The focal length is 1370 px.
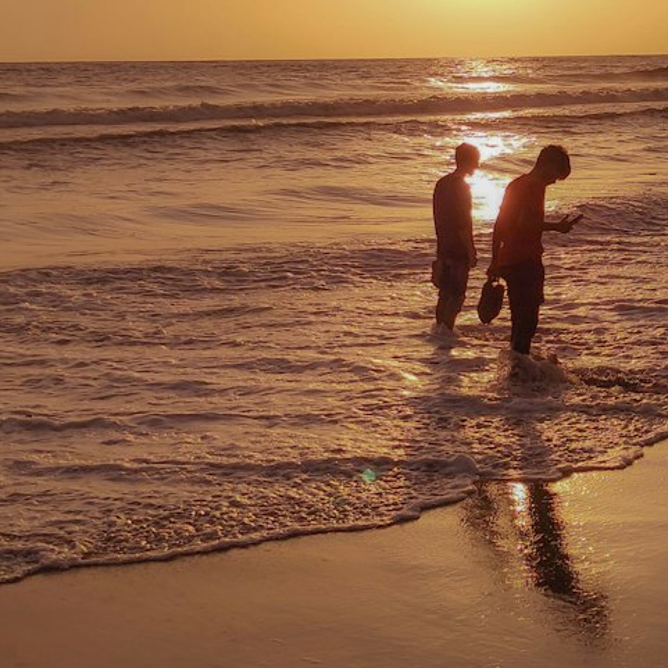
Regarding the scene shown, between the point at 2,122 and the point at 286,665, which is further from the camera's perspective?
the point at 2,122

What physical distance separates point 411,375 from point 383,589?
13.3 feet

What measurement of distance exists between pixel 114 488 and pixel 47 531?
688mm

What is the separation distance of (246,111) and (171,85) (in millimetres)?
17980

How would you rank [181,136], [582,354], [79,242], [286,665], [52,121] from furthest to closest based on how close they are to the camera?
[52,121] → [181,136] → [79,242] → [582,354] → [286,665]

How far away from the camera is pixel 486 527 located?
652 cm

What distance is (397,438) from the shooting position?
8.07 metres

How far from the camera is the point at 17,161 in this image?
1045 inches

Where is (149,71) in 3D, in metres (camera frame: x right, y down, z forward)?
(-10.72, -15.20, 78.75)

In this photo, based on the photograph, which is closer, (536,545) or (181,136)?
(536,545)

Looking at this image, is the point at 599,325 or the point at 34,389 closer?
the point at 34,389

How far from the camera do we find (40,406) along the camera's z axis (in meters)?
8.97

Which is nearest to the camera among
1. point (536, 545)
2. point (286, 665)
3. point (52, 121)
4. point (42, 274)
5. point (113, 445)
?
point (286, 665)

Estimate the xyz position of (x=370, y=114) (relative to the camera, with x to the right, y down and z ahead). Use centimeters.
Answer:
(106, -651, 4018)

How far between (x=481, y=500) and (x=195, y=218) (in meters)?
12.6

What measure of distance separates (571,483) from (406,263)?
313 inches

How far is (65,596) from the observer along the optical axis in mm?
5819

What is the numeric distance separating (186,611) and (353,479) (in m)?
1.86

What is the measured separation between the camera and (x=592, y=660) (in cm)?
492

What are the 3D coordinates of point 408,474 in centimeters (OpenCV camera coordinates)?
(40, 74, 738)

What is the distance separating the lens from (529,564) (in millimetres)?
5960

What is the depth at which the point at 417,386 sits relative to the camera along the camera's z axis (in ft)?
30.7

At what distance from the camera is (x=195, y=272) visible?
14.2 meters
